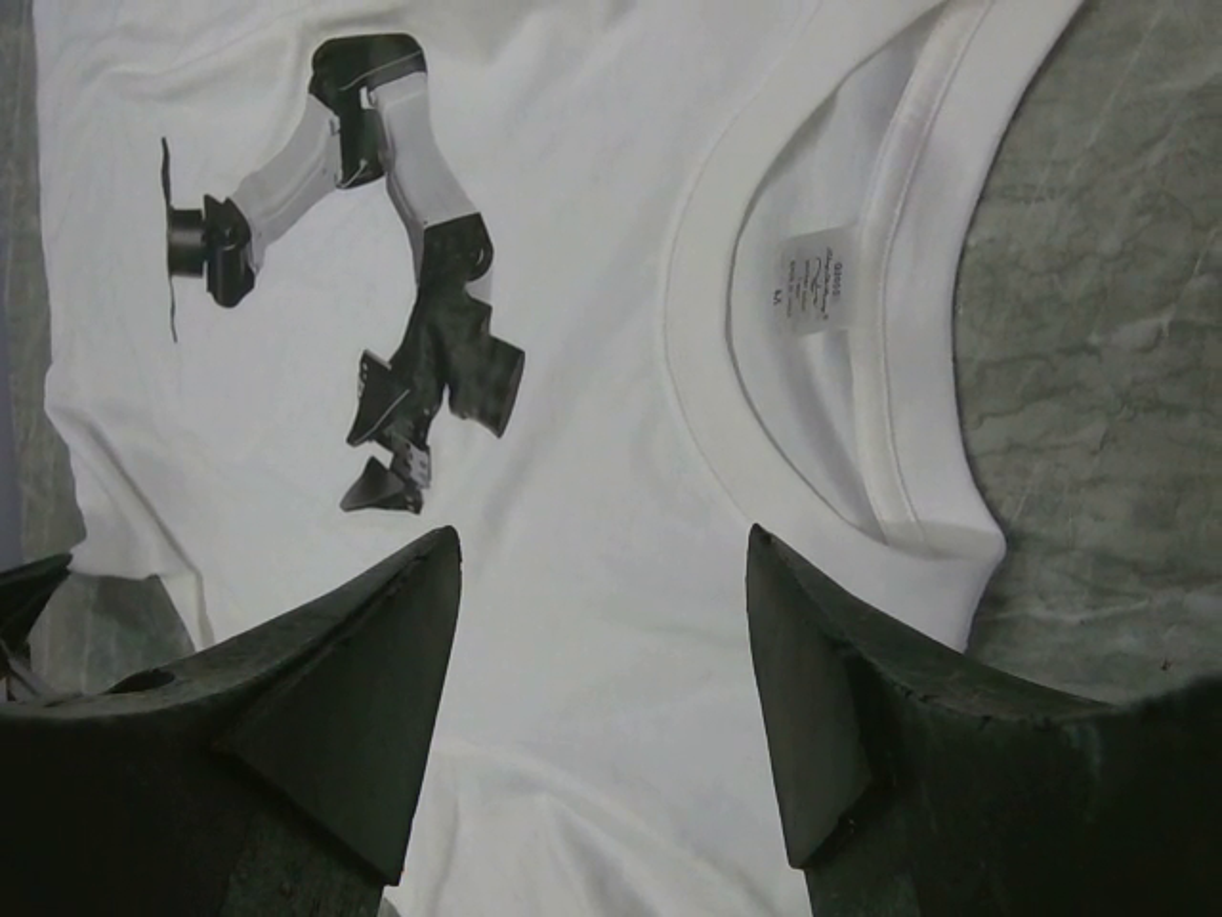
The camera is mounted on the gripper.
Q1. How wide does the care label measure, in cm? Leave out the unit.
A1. 2.3

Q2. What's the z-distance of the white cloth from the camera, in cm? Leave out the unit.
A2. 25.3

